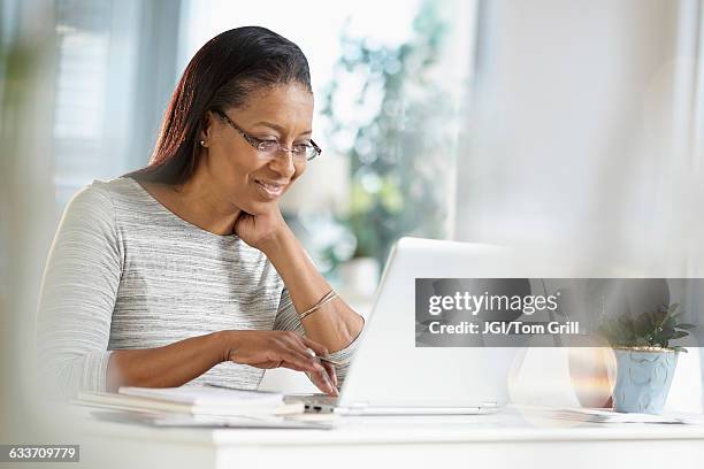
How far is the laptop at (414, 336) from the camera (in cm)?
260.5
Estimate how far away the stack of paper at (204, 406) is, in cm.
251.0
